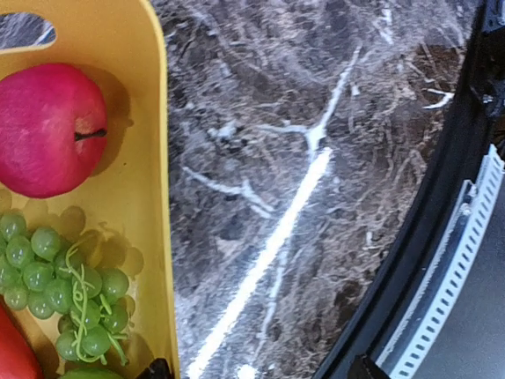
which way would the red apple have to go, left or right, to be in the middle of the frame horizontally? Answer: right
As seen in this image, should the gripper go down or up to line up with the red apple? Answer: up
